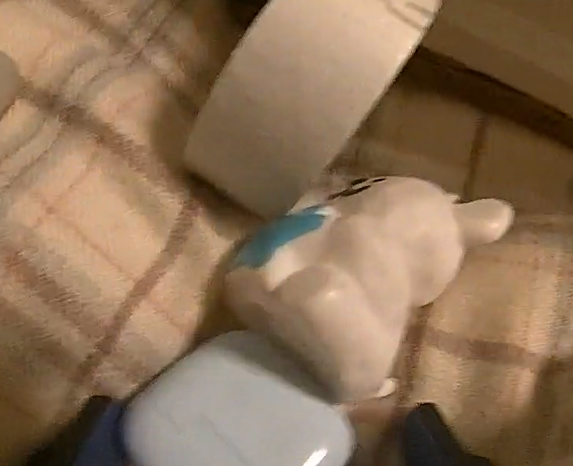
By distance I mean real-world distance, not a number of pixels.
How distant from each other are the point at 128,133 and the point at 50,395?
7.1 cm

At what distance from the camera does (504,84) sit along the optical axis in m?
0.15

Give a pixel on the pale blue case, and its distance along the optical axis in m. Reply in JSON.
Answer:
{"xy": [239, 458], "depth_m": 0.093}

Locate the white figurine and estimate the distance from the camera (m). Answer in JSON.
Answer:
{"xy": [360, 287], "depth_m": 0.103}

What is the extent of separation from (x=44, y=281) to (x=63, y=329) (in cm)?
1.2

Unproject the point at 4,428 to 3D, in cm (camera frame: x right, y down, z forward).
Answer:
(-6.1, 4.1, 8.5)

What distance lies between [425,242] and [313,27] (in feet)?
0.19

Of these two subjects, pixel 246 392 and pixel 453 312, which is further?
pixel 453 312

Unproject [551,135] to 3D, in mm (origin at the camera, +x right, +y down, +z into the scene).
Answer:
(98, -38, 158)

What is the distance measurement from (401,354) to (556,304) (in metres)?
0.05

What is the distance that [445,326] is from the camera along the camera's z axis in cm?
12.8

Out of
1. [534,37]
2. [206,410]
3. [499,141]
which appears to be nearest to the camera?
[206,410]

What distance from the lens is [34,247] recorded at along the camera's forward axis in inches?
4.04

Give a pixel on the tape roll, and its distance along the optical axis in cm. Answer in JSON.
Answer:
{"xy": [312, 68], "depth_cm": 10.4}

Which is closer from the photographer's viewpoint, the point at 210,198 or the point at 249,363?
the point at 249,363

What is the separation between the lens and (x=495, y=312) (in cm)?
12.7

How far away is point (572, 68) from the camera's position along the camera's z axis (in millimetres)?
126

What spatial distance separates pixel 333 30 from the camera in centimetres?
10.3

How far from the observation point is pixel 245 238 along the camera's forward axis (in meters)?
0.13

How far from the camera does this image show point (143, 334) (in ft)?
0.36
